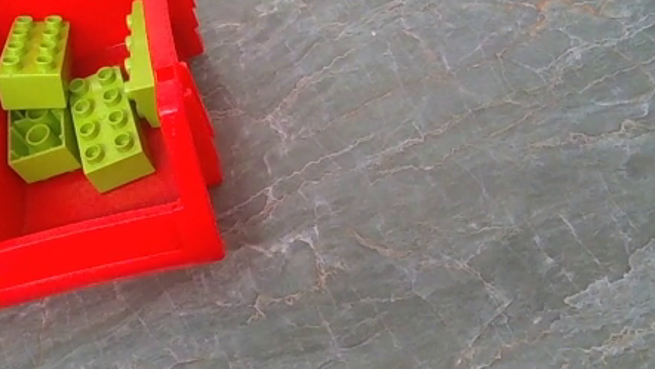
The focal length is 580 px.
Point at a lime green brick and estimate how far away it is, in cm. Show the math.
Pixel: (114, 160)
Opposite edges: (78, 138), (137, 119)
Apparent span = √((137 − 78)² + (138 − 119)²) = 62 px
Real span ≈ 3.1 cm
Depth = focal length × real span ÷ apparent span = 580 × 3.1 ÷ 62 = 29.0 cm
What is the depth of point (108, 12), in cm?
32.0
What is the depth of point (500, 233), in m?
0.252
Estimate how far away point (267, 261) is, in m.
0.271
